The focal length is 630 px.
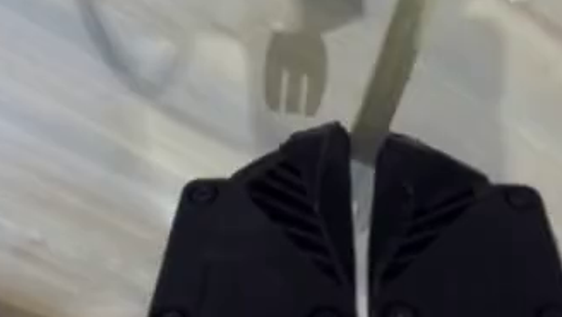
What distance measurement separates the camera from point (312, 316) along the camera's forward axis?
11.7 centimetres

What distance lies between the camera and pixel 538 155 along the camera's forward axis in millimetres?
282

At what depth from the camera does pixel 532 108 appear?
269mm

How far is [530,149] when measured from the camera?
0.280 metres

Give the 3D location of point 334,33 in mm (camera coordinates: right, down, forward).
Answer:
(22, -51, 254)

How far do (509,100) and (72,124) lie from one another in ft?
0.621

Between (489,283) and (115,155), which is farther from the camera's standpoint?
(115,155)

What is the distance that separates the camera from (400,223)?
13.9 cm

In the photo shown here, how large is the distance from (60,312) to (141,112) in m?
0.125

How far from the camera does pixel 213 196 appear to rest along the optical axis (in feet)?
0.493

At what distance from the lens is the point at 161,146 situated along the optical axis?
28.4 cm

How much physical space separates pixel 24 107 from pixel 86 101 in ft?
0.084

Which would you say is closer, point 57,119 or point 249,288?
point 249,288

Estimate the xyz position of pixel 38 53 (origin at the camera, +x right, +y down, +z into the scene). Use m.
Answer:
(-0.097, -0.043, 0.262)

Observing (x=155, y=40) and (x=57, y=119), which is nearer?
(x=155, y=40)

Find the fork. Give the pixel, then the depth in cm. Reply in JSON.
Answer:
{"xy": [382, 86], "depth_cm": 18.4}

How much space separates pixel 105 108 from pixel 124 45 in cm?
3.1

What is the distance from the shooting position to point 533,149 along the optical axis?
0.280 m
